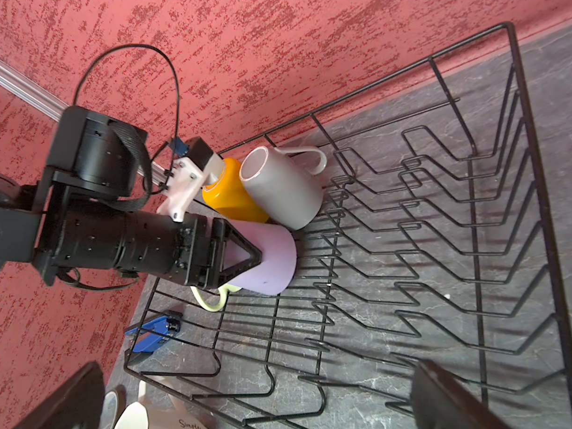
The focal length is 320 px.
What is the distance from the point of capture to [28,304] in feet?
2.011

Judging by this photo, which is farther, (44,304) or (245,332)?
(44,304)

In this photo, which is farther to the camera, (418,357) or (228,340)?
(228,340)

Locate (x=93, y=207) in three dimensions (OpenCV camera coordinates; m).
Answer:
(-0.163, -0.006, 0.250)

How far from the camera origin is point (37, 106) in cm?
65.9

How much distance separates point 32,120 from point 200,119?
39.6 centimetres

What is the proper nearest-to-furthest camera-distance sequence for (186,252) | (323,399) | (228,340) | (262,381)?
(186,252)
(323,399)
(262,381)
(228,340)

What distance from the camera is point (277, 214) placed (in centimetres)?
42.3

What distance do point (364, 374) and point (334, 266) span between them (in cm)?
12.2

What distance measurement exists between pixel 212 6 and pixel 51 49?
36.3cm

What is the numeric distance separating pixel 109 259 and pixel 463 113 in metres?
0.417

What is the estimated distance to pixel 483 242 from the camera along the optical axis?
1.071 feet

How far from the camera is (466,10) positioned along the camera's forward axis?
392 mm

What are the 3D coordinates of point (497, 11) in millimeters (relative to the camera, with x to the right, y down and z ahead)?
(245, -224, 390)

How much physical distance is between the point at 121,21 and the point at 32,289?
537 mm

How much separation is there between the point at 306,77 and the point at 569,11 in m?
0.310

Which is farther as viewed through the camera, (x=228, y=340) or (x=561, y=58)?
(x=228, y=340)

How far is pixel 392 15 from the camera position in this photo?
408mm

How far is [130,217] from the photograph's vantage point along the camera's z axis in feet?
0.906

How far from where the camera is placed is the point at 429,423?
0.089m

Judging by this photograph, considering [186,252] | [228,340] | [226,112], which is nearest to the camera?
[186,252]

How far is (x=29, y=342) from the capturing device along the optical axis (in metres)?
0.607

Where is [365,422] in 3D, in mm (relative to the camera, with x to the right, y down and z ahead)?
(74, 185, 322)
